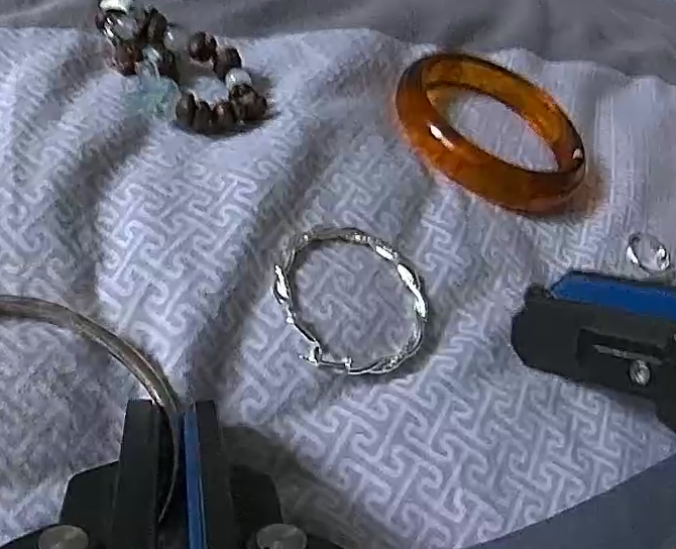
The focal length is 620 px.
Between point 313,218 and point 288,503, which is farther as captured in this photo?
point 313,218

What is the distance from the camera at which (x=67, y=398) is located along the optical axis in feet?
0.360

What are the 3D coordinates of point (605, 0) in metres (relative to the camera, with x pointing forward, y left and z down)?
(0.390, -0.206, -0.188)

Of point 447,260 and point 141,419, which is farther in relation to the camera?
point 447,260

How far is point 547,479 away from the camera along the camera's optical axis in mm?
133

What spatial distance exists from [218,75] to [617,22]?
12.12 inches

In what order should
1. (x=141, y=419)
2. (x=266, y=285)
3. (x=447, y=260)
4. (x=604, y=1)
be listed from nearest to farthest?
(x=141, y=419) < (x=266, y=285) < (x=447, y=260) < (x=604, y=1)

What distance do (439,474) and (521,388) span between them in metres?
0.034

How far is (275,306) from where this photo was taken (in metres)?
0.139

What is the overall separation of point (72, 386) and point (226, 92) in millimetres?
106

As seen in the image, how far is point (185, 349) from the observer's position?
125 millimetres

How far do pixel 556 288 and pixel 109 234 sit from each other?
0.394 feet

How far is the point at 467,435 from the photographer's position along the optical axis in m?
0.134

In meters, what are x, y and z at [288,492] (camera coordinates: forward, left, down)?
(0.114, 0.008, 0.041)

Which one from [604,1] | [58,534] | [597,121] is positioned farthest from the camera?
[604,1]

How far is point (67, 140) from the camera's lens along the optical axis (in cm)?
15.0

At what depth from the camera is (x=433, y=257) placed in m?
0.165

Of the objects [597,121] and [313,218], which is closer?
[313,218]

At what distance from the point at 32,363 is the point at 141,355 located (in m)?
0.022

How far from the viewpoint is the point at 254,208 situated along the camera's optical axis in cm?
15.4

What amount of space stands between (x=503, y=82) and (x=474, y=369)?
135 millimetres

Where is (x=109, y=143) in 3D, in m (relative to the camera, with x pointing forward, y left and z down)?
(0.154, 0.060, -0.035)

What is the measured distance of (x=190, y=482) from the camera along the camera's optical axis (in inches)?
3.65
